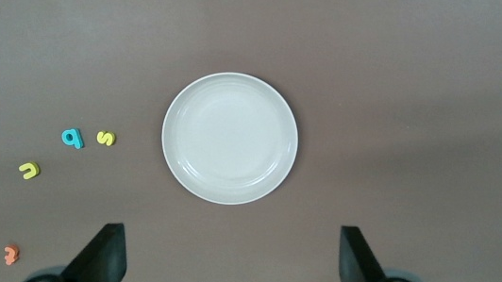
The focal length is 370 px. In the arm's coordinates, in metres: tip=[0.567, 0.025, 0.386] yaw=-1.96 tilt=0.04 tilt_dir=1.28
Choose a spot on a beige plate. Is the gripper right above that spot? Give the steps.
Beige plate: at (230, 139)
Where the gripper would land: (260, 110)
Error right in the picture ≈ -0.045 m
Error up in the picture ≈ -0.043 m
Picture right, in the arm's axes = (cos(yaw), sin(yaw)) = (cos(-1.96), sin(-1.96)) = (-0.379, -0.925)
Picture up, in the arm's axes = (-sin(yaw), cos(yaw)) = (0.925, -0.379)
Move = error right × picture right + error up × picture up = -0.045 × (-0.379, -0.925) + (-0.043) × (0.925, -0.379) = (-0.023, 0.058) m
Target = tip + move = (0.567, 0.025) + (-0.023, 0.058) = (0.544, 0.083) m
Length of the move = √((-0.023)² + 0.058²) = 0.062 m
Lined up (within 0.02 m)? 0.062 ≥ 0.02, so no
